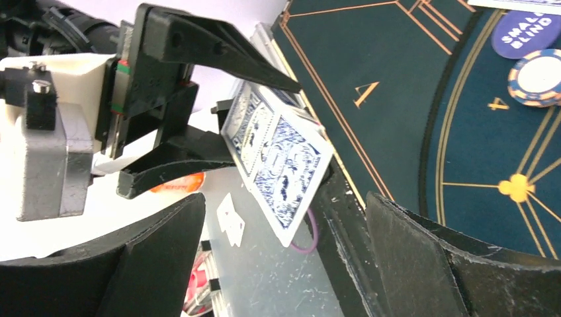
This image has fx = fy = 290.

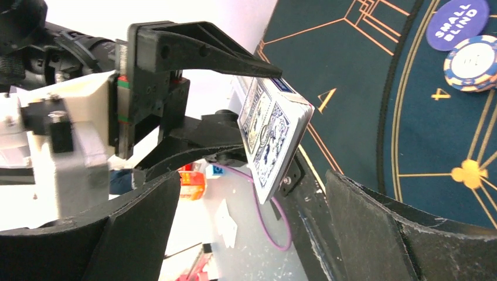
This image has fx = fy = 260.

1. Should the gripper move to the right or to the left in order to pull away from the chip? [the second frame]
Left.
